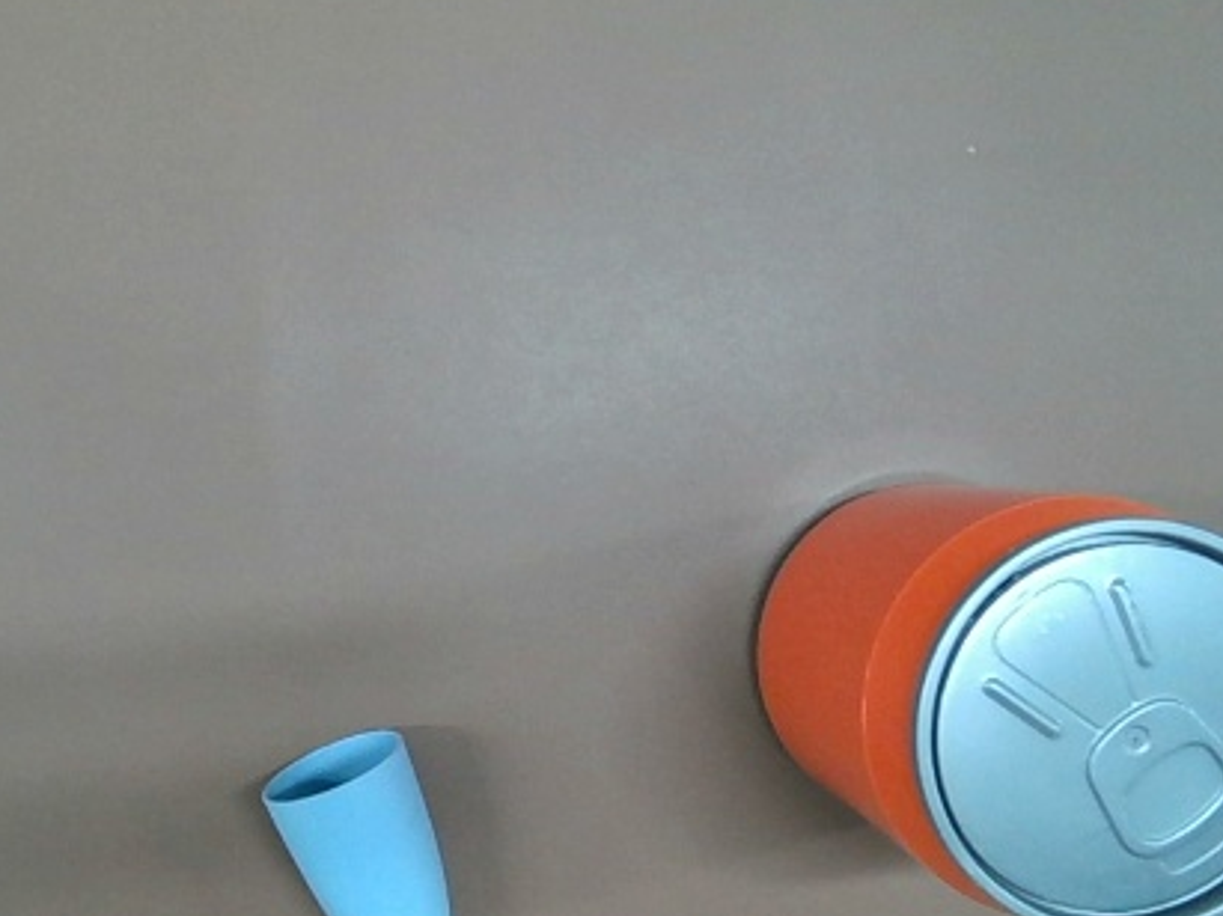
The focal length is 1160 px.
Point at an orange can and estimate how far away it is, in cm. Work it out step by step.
Location: (1066, 694)
Endpoints: (968, 894), (1126, 500)
Apparent size = √((1126 − 968)² + (894 − 500)²) = 424 px
Real size ≈ 16.8 cm
Depth = focal length × real size / apparent size = 1160 × 16.8 / 424 = 46.0 cm
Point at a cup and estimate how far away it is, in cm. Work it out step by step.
Location: (346, 807)
Endpoints: (307, 882), (429, 821)
Apparent size = √((429 − 307)² + (882 − 821)²) = 136 px
Real size ≈ 7.2 cm
Depth = focal length × real size / apparent size = 1160 × 7.2 / 136 = 61.4 cm
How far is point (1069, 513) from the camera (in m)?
0.45
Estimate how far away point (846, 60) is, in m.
0.61
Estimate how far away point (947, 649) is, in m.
0.44
